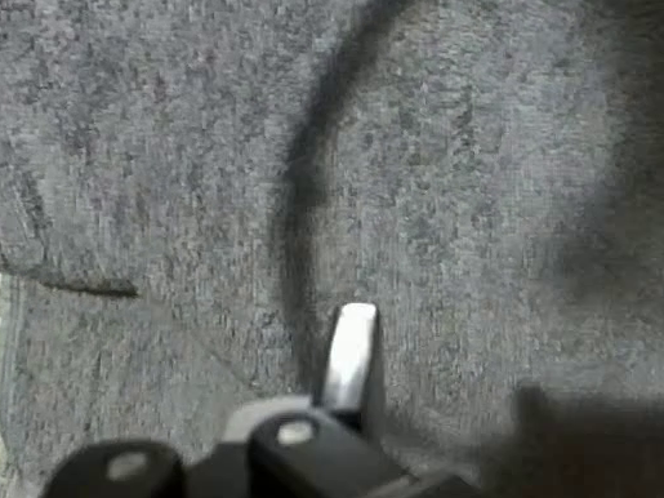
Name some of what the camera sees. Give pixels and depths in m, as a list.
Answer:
- grey towel [152, 67]: 0.385 m

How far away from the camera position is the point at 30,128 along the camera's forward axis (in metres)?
0.38

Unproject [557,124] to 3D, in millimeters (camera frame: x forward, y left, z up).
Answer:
(365, -89, 49)

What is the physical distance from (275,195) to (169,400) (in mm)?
115

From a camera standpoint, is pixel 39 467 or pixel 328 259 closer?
pixel 328 259

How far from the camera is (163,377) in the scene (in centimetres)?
43.6

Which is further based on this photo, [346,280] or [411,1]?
[346,280]

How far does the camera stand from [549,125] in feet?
1.20

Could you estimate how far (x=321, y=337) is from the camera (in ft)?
1.31

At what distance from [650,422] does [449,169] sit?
0.14m

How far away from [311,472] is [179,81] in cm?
29.6

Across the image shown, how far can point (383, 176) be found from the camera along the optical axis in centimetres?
38.1

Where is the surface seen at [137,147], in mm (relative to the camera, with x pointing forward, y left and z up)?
(386, 75, 40)

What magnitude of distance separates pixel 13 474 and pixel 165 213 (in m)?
0.16

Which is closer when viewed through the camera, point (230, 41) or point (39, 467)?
point (230, 41)

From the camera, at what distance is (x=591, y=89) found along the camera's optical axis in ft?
1.18

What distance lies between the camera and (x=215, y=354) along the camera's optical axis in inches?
15.58

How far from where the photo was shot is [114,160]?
0.39 metres
